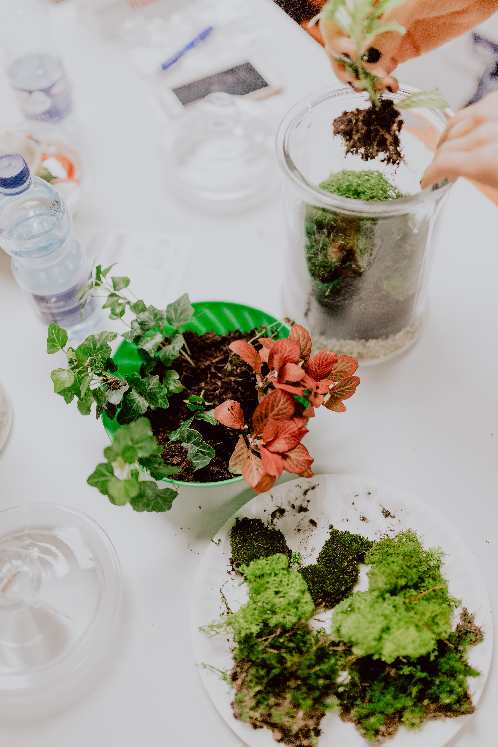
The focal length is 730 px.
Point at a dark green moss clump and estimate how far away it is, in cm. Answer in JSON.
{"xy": [411, 686], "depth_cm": 51.8}
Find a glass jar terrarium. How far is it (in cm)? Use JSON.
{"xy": [358, 236], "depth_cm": 57.7}
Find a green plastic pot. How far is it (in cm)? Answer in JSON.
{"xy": [201, 325], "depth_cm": 66.8}
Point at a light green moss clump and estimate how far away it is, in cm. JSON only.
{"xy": [398, 603], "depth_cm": 53.6}
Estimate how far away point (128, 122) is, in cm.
86.9
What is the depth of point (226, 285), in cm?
74.2
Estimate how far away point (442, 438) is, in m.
0.642
